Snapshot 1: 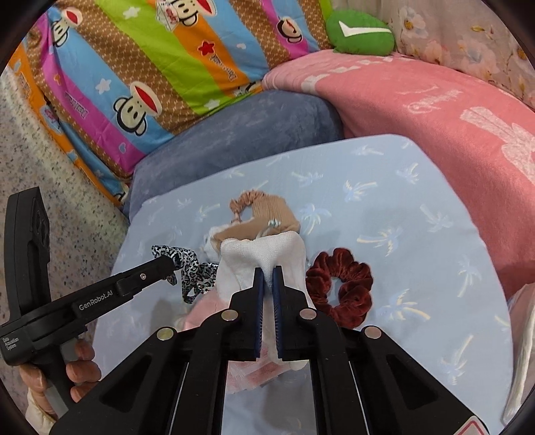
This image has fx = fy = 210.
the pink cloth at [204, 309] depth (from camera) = 162 mm
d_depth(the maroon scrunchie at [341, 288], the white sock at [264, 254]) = 61 mm
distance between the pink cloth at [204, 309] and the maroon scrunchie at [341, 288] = 129 mm
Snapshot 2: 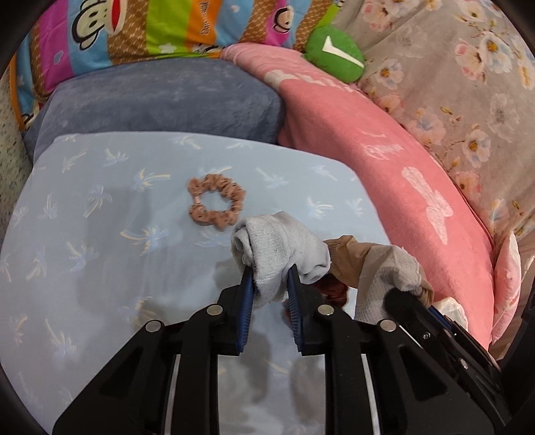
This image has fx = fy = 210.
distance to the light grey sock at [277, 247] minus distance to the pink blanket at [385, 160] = -314 mm
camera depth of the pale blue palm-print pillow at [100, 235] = 175 mm
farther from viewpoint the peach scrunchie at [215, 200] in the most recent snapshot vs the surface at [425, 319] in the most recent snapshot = The peach scrunchie at [215, 200] in the most recent snapshot
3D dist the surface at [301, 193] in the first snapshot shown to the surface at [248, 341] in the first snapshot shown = 257 mm
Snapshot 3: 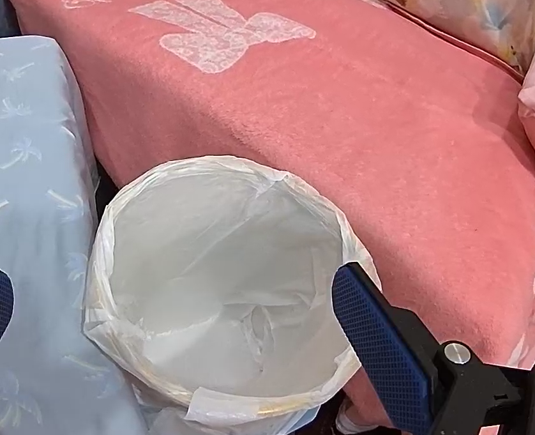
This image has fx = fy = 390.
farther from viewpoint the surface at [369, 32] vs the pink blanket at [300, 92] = The surface at [369, 32]
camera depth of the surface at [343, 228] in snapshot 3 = 381 mm
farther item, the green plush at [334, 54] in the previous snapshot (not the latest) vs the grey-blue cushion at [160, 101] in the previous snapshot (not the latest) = The green plush
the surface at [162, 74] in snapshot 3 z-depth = 444 mm
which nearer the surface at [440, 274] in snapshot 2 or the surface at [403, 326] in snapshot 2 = The surface at [403, 326] in snapshot 2
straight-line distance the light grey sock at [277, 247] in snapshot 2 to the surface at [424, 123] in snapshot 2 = 1085 mm
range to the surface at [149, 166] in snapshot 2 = 248 mm
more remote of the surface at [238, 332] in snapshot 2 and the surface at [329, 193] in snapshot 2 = The surface at [329, 193] in snapshot 2
